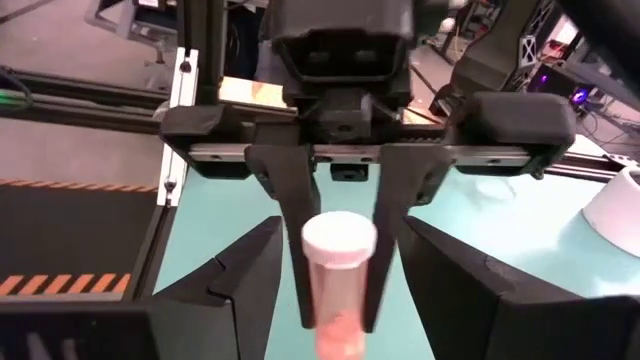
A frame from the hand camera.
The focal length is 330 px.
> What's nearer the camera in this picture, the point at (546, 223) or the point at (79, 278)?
the point at (546, 223)
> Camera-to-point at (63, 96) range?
351 millimetres
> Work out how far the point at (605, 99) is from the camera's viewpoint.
2937 millimetres
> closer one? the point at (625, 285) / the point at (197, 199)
the point at (197, 199)
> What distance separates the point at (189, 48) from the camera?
309 millimetres
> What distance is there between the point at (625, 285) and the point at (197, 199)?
458 millimetres
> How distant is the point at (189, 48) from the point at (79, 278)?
954 millimetres
